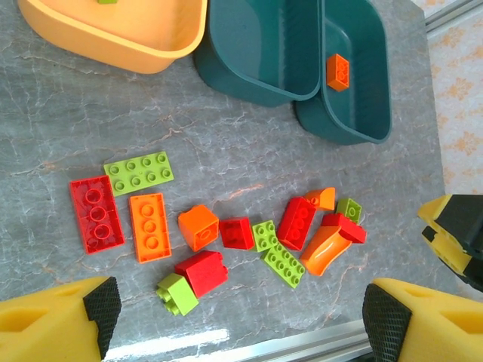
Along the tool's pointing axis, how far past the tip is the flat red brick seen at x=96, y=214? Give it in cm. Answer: about 15.1 cm
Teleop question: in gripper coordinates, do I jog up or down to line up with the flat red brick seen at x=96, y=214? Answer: down
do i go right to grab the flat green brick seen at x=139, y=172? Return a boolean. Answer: false
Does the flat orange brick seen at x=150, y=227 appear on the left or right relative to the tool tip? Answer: left
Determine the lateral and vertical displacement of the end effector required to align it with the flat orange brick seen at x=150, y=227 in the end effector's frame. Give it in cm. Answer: left 9.0 cm; down 9.6 cm
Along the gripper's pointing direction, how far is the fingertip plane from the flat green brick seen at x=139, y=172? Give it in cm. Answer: about 19.7 cm
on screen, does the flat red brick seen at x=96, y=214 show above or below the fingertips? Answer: above
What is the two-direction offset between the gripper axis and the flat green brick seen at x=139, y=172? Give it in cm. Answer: left 10.1 cm; down 4.7 cm
